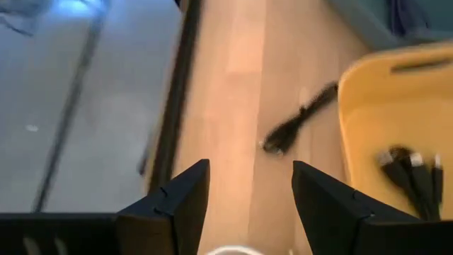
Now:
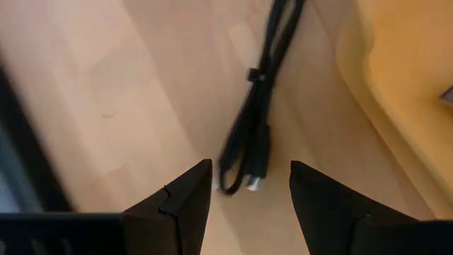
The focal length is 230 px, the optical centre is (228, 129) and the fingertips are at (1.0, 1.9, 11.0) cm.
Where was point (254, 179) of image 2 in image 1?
[279, 150]
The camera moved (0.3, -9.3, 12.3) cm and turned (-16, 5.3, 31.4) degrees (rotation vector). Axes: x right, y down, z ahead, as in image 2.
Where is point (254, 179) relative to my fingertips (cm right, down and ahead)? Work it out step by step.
In image 1: (279, 150)
Lens distortion: small
Without the rotation = (279, 150) rotated by (16, -5.3, -31.4) degrees = (245, 64)
Disparity in y = 64 - 179 = -115 px
Pixels from centre = 64 - 129 = -65 px
Depth = (focal length * move down - pixels from centre * move ahead) / disparity = (230 * (-9.3) - (-65) * 12.3) / (-115) = (-2139 - (-799.5)) / (-115) = -1339.5 / (-115) = 11.6 cm
Right of the camera = (x - centre x) * depth / focal length = (254 - 228) * 11.6 / 230 = 1.3 cm
Down from the camera = (y - centre y) * depth / focal length = (179 - 129) * 11.6 / 230 = 2.5 cm
Offset = (right, down, depth) - fingertips = (1.3, 2.5, 11.6) - (1.0, 1.9, 11.0) = (0.3, 0.6, 0.6) cm
Between the fingers? yes
